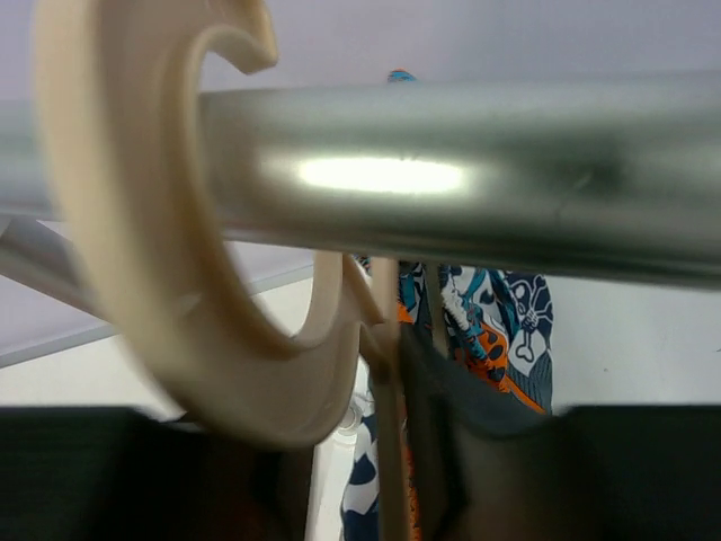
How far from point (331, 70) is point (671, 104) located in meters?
0.34

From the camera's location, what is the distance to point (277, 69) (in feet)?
1.18

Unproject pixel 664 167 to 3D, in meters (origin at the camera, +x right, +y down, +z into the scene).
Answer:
(0.042, -0.015, 0.062)

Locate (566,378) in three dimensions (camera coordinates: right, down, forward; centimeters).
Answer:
(21.9, 11.2, 47.7)

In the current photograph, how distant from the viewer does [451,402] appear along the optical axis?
0.08 metres

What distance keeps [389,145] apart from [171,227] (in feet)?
0.12

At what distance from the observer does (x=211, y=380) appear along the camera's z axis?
60 mm

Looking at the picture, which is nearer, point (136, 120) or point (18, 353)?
point (136, 120)

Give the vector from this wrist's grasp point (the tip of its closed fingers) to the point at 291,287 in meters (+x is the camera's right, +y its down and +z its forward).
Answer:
(-0.103, -0.001, 0.479)

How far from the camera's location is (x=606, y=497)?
0.099ft

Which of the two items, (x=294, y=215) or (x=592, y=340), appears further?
(x=592, y=340)

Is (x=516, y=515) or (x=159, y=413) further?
(x=159, y=413)

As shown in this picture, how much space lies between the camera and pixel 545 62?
39.6cm

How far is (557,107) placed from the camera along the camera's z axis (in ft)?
0.22

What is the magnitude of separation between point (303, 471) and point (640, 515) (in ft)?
0.25

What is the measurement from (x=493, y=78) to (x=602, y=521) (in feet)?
1.41

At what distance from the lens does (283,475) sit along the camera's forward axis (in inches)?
2.80

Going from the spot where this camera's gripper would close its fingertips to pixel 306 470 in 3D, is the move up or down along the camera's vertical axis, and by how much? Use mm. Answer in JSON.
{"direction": "down", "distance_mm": 24}

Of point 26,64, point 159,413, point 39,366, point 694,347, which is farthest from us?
point 39,366

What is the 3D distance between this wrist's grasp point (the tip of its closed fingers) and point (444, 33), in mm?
307

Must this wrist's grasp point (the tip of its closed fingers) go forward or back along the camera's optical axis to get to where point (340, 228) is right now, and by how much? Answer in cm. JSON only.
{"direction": "back", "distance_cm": 7.0}

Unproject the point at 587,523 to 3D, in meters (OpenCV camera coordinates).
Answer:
(0.015, 0.017, 0.030)

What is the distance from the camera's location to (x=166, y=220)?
0.06 metres

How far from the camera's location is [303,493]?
0.09 meters

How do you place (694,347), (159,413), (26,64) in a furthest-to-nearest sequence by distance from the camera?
1. (159,413)
2. (694,347)
3. (26,64)

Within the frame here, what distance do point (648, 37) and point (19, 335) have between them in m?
0.90

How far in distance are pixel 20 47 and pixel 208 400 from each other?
383 mm
